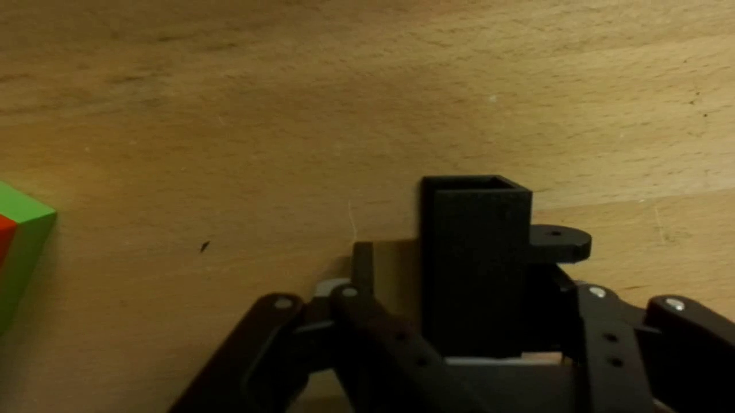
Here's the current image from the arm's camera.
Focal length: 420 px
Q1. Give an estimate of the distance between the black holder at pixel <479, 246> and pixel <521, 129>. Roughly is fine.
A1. 5 cm

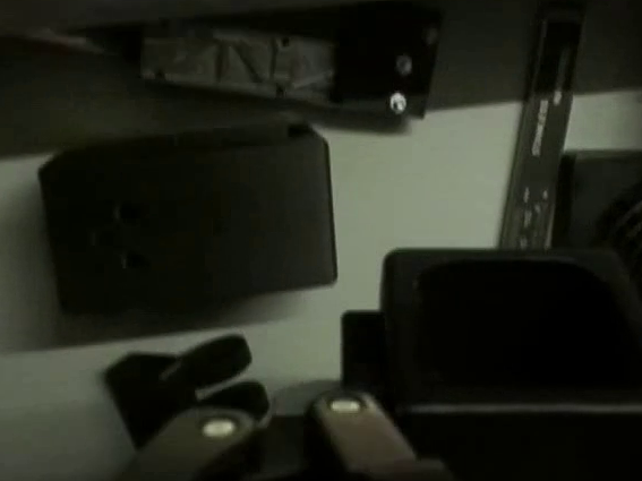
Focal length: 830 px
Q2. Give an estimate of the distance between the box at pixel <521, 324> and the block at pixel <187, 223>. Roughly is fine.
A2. 12 cm

